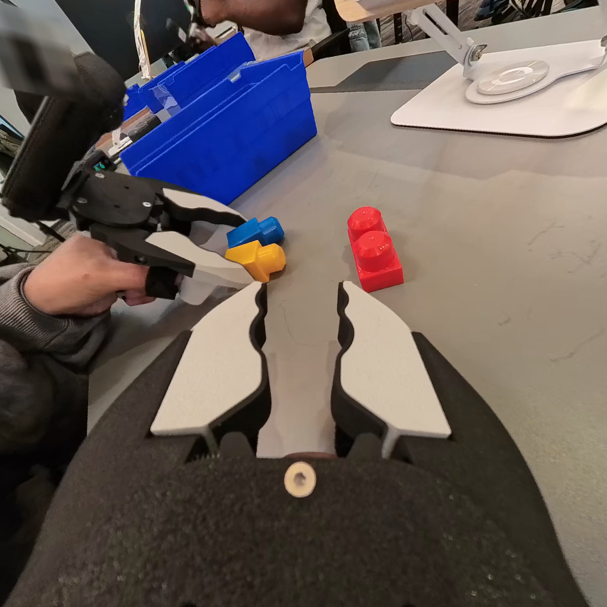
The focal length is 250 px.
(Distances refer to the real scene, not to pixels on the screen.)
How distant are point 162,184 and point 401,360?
27.3cm

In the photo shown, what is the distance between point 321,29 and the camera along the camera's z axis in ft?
3.541

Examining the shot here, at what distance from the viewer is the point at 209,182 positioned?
14.31 inches

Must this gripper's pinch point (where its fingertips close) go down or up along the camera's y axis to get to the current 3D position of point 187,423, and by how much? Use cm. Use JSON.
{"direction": "down", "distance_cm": 3.9}

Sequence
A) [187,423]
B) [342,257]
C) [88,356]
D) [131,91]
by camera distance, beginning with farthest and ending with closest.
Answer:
[131,91], [88,356], [342,257], [187,423]

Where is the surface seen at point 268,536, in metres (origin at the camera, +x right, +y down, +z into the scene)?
(-0.006, 0.039, 0.042)

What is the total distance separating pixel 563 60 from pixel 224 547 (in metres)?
0.475

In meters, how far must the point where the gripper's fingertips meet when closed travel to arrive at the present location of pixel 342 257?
0.108

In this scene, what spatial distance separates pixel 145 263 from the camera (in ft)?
0.635

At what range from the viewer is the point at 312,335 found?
0.662 feet

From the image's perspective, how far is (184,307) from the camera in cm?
28.9

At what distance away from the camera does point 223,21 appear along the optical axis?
916 mm

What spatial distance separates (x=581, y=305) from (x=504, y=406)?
0.076m

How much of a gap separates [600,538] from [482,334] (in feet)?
0.301

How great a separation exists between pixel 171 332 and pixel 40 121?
185 mm

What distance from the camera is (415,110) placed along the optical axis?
13.27 inches

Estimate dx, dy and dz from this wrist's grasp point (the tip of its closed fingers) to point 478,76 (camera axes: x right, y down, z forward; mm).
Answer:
(216, -269, 170)

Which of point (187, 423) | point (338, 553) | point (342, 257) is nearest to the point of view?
point (338, 553)

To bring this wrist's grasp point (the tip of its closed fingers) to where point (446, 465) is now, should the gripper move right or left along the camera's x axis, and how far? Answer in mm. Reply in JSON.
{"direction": "right", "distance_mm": 32}

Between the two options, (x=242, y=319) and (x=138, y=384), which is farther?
(x=242, y=319)

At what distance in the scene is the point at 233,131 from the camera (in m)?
0.345

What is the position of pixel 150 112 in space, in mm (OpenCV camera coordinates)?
(-869, -1086, 1447)

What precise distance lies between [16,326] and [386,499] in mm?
300

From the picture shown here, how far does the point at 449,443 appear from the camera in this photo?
2.35 inches

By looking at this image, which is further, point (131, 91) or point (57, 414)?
point (131, 91)

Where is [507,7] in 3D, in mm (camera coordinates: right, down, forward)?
(1619, -2352, 2023)

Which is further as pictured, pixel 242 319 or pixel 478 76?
pixel 478 76
